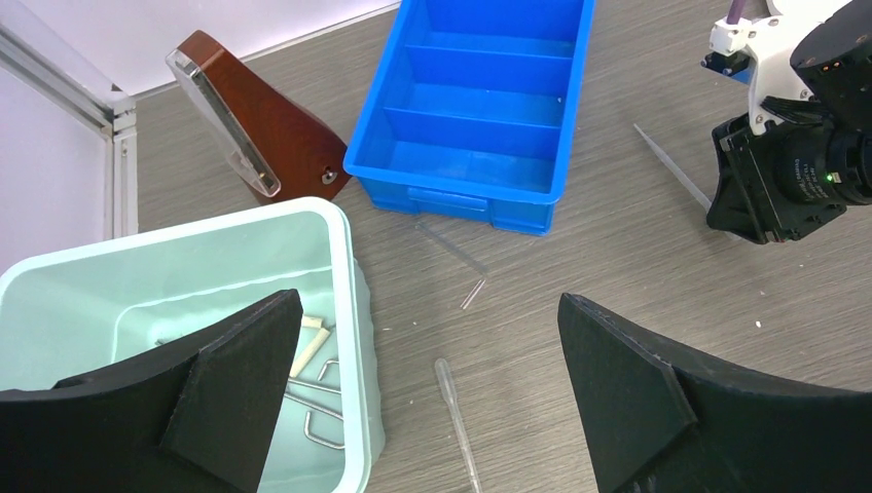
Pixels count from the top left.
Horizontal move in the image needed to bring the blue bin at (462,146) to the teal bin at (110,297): left.
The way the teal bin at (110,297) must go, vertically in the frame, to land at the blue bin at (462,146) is up.
